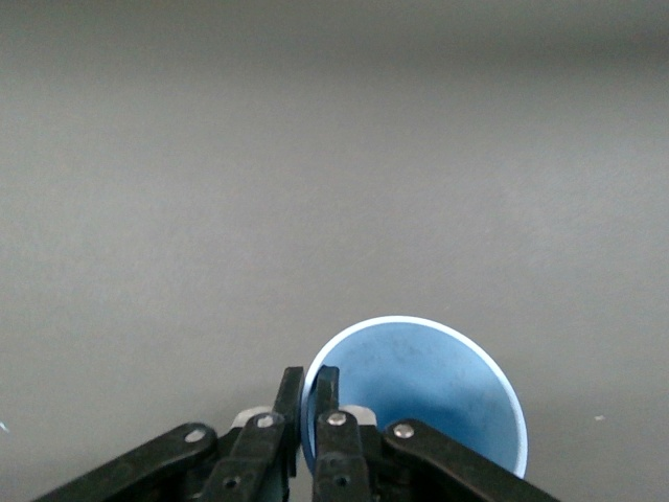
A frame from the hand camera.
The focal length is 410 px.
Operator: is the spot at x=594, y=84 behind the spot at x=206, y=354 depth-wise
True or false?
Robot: True.
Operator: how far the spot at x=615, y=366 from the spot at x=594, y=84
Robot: ~24.5 cm
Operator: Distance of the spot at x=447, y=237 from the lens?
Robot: Roughly 32.9 cm from the viewpoint.
